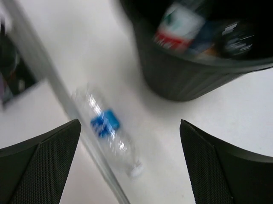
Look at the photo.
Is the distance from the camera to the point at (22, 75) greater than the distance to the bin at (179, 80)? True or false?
true
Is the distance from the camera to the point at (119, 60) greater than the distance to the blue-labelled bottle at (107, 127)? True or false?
true
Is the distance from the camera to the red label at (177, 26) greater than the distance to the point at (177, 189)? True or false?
false
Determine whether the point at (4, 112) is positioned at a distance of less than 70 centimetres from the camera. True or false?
true
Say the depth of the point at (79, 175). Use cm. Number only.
38.0
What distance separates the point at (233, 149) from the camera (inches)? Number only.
3.3
